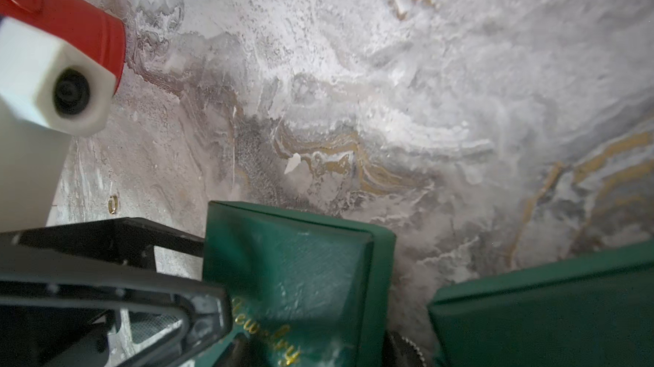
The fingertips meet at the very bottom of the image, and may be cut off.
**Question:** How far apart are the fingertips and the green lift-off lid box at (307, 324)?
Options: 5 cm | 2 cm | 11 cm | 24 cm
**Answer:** 2 cm

